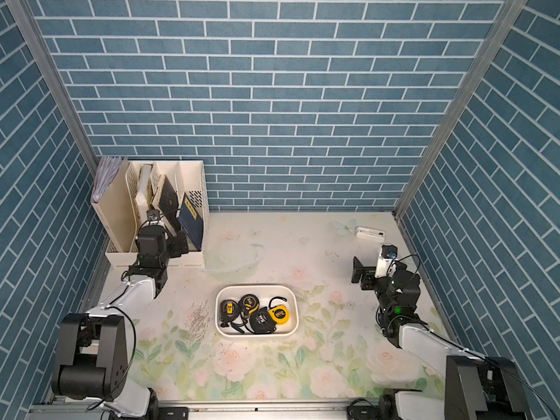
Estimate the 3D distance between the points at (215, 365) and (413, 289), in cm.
55.7
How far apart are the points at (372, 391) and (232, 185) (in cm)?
82.9
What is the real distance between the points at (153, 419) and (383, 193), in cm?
110.5
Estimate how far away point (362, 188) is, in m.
1.186
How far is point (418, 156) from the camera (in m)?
1.066
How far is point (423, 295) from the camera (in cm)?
100.3
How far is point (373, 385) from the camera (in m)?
0.821
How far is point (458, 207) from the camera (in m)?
0.930
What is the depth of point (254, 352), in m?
0.875
